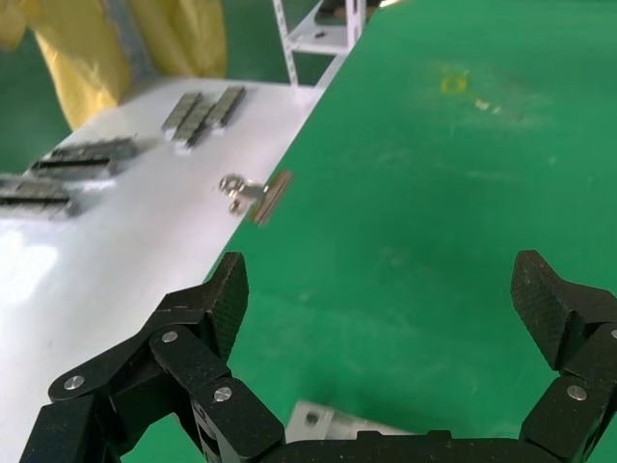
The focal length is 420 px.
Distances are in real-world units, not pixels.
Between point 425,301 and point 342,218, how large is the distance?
0.118 metres

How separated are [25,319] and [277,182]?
1.106 feet

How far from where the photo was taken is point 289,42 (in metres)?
1.866

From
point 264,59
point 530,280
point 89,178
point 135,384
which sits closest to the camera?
point 135,384

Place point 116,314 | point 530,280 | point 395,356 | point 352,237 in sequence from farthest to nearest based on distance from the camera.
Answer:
point 116,314 > point 352,237 > point 395,356 > point 530,280

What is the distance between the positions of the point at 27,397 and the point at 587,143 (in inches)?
25.65

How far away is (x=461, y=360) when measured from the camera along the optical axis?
29.4 cm

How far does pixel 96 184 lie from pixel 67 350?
0.924ft

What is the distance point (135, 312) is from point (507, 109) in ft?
1.648

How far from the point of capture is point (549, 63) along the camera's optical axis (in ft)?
1.827

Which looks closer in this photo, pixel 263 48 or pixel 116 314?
pixel 116 314

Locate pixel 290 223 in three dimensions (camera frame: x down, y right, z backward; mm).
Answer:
(-8, -16, -407)

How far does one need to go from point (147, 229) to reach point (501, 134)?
465 millimetres

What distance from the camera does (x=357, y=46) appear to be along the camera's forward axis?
65.1 cm

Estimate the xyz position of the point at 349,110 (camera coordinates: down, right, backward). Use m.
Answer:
(-0.154, 0.053, -0.534)

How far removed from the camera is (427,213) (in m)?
0.399

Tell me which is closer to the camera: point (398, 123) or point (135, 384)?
point (135, 384)

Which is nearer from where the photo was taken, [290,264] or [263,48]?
[290,264]

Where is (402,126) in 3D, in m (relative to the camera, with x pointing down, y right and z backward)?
(-0.126, 0.114, -0.499)

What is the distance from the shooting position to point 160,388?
0.106 m

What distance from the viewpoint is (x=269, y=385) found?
0.299 meters

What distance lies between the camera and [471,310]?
322 millimetres

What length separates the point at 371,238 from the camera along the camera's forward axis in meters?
0.383
